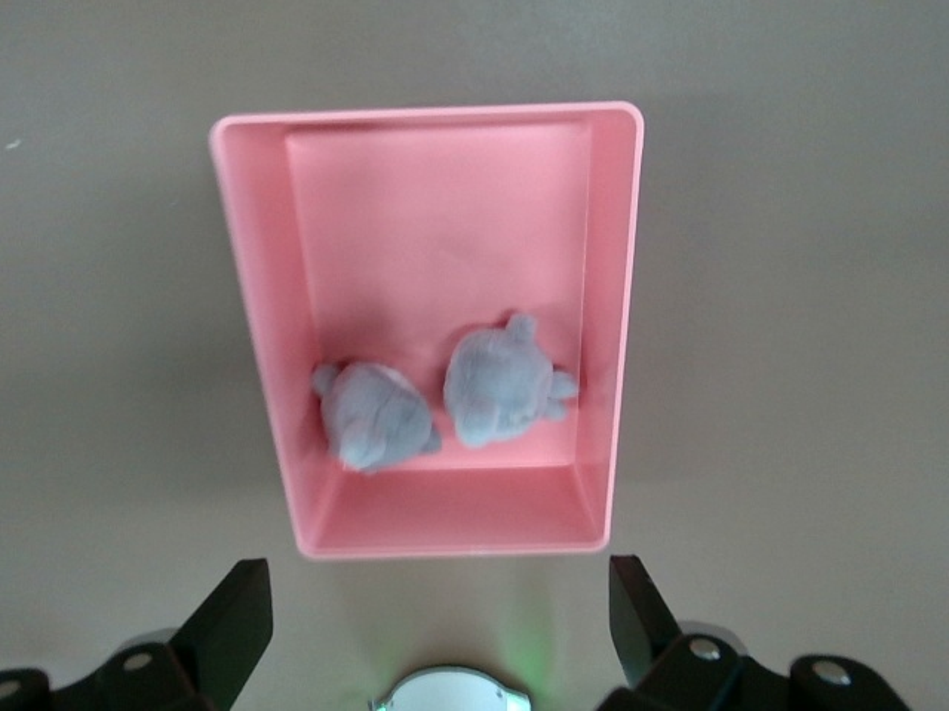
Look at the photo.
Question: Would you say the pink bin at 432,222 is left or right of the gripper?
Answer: Left

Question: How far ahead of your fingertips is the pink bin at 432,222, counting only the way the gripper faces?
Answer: 11.3 inches

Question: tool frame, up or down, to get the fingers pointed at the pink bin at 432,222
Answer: Up

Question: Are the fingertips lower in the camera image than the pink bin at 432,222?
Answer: Yes

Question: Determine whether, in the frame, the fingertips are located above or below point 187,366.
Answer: Below

